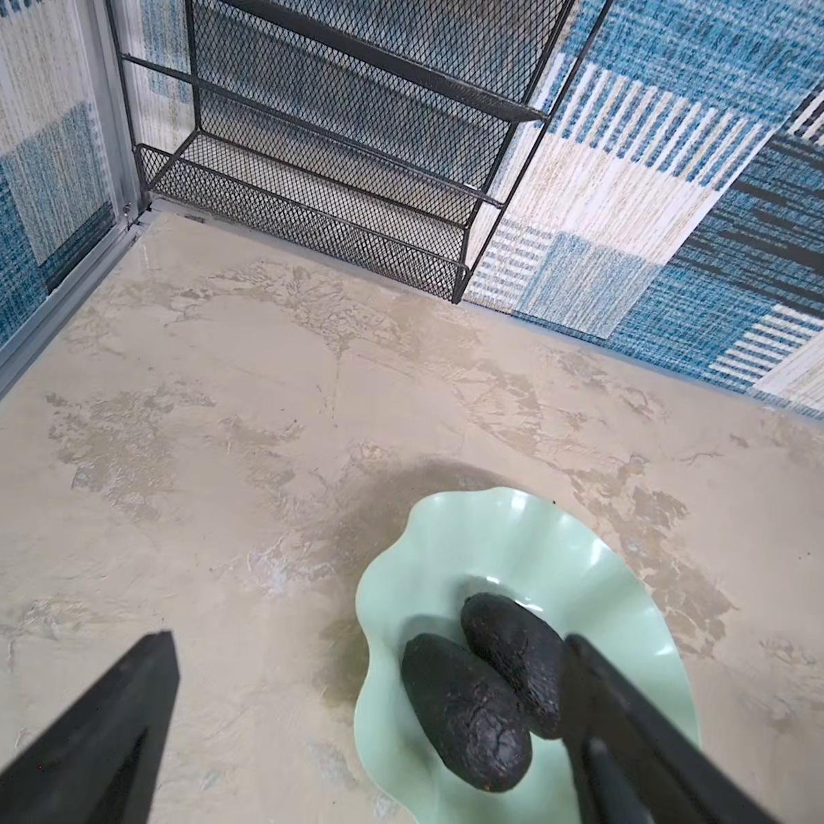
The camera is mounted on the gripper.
gripper tip distance to the fruit bowl at (441, 529): 10.2 inches
